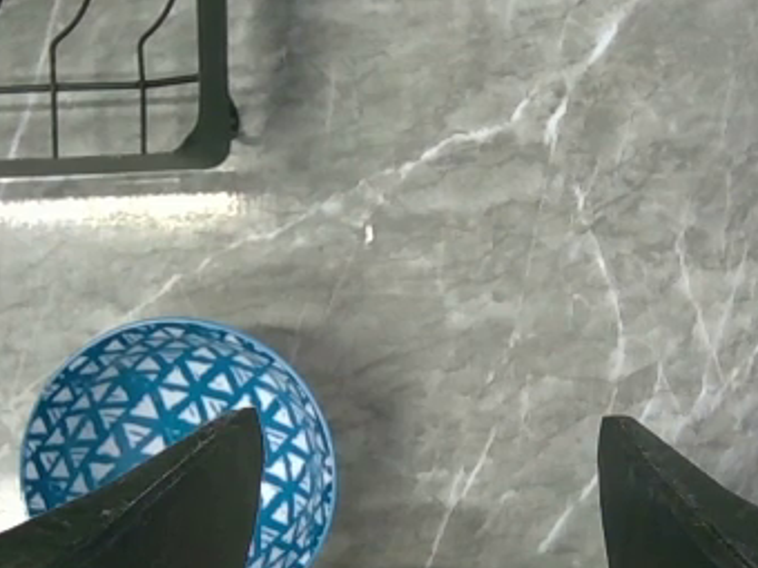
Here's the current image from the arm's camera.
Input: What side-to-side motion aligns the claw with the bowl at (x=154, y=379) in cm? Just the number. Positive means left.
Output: 11.9
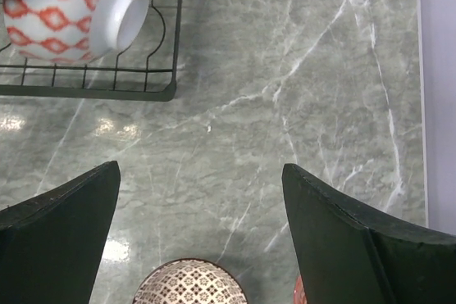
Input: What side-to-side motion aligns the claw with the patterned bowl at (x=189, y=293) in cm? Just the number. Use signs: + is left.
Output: 1.8
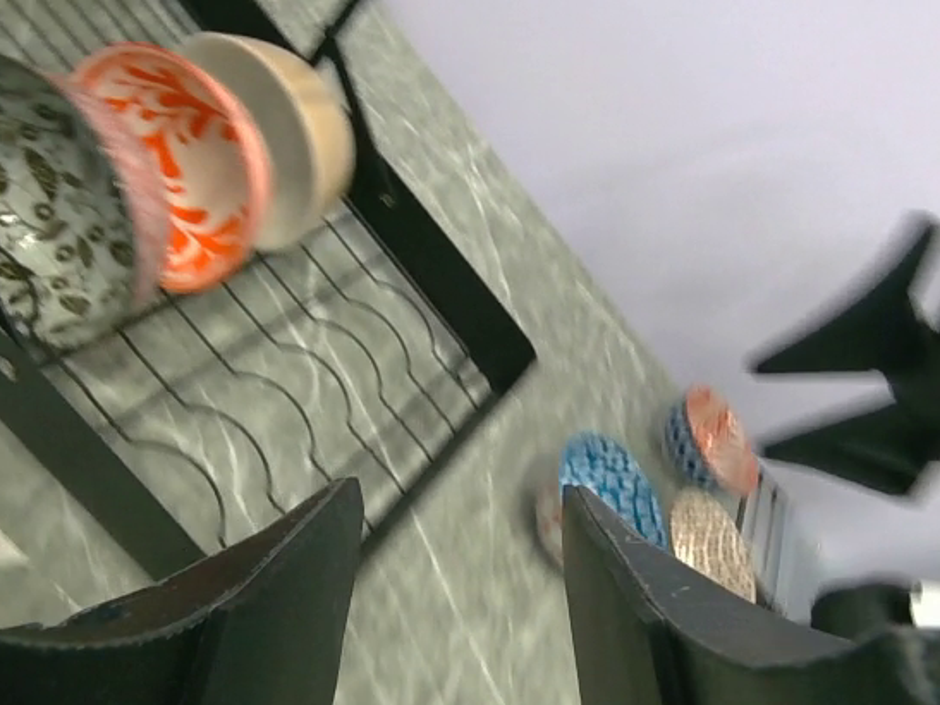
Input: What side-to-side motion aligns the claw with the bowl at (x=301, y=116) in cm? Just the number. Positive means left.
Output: 9.2
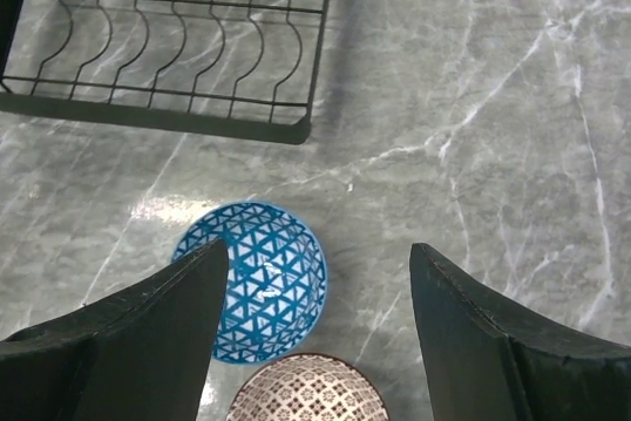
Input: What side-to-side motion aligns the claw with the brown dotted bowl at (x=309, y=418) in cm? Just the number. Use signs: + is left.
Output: 1.2
